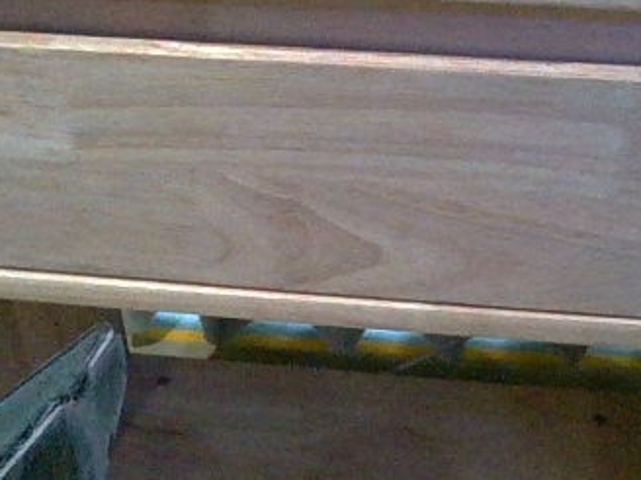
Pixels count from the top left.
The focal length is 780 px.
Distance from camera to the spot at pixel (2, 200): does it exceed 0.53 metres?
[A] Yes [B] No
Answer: B
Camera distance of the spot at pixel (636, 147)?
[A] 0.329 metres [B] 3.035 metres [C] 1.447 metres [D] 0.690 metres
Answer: A
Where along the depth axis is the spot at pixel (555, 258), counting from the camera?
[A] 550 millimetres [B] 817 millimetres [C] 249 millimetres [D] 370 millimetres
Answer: D
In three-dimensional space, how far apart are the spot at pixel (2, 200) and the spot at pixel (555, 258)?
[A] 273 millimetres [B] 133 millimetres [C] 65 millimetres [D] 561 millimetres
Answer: A
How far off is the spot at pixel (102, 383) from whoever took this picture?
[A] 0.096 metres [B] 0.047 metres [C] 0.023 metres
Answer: A
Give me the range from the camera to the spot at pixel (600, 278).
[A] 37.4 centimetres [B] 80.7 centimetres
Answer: A
